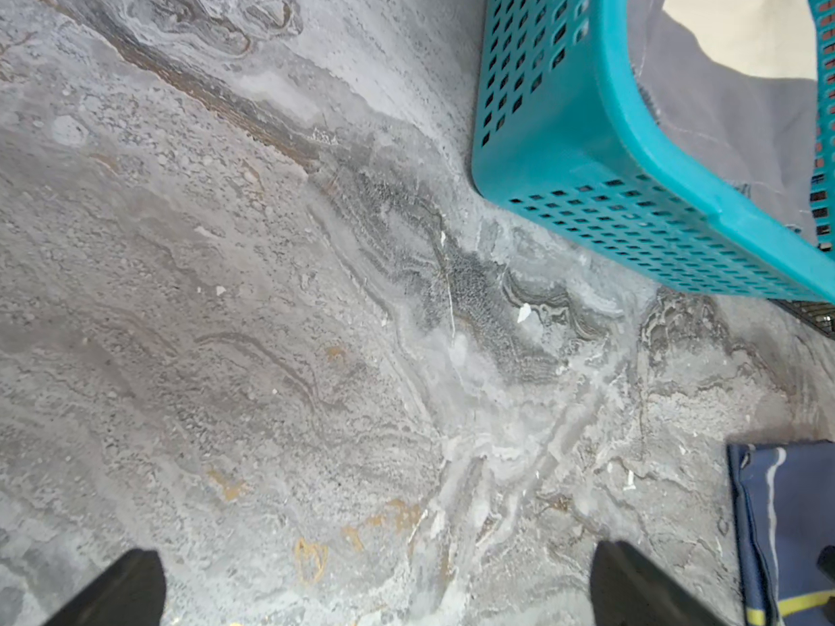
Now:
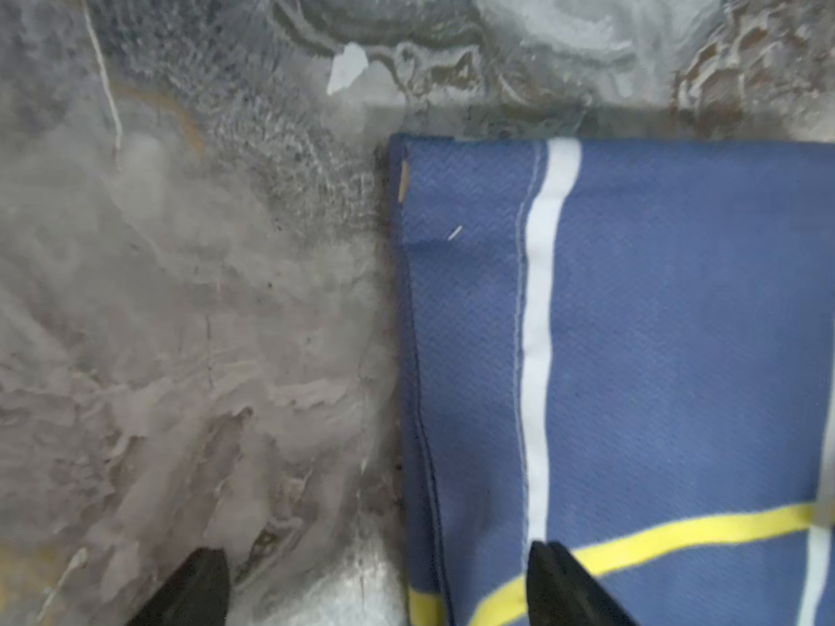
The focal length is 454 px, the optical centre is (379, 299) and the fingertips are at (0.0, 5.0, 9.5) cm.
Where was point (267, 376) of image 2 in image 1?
[492, 441]
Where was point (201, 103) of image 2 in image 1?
[478, 322]
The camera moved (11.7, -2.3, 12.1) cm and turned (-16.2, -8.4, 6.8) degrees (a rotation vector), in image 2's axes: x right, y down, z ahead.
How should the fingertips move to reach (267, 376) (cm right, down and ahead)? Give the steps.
In image 1: (492, 441)
Lens distortion: small
With the camera's turn undone = (492, 441) rotated by (16.2, 8.4, -6.8) degrees = (568, 294)
Shift in x = 568 - 267 = 301 px
Pixels from centre = 568 - 379 = 189 px
Depth = (focal length × move right - pixels from centre × move ahead) / shift = (454 × 11.7 - 189 × 12.1) / 301 = (5311.8 - 2286.9) / 301 = 3024.9 / 301 = 10.0 cm
Right of the camera = (x - centre x) × depth / focal length = (267 - 379) × 10.0 / 454 = -2.5 cm
Down from the camera = (y - centre y) × depth / focal length = (376 - 299) × 10.0 / 454 = 1.7 cm
Offset = (right, down, depth) - fingertips = (-2.5, 1.7, 10.0) - (0.0, 5.0, 9.5) = (-2.5, -3.3, 0.5) cm
Between the fingers? no
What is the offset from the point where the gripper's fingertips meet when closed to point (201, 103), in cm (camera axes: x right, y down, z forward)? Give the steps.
In image 1: (478, 322)
Lens distortion: small
With the camera's turn undone = (478, 322) rotated by (16.2, 8.4, -6.8) degrees = (549, 173)
Shift in x = 549 - 201 = 348 px
Pixels from centre = 549 - 379 = 170 px
Depth = (focal length × move right - pixels from centre × move ahead) / shift = (454 × 11.7 - 170 × 12.1) / 348 = (5311.8 - 2057) / 348 = 3254.8 / 348 = 9.4 cm
Right of the camera ≈ -3.7 cm
Down from the camera ≈ -3.8 cm
Offset = (right, down, depth) - fingertips = (-3.7, -3.8, 9.4) - (0.0, 5.0, 9.5) = (-3.7, -8.8, -0.1) cm
Between the fingers? no
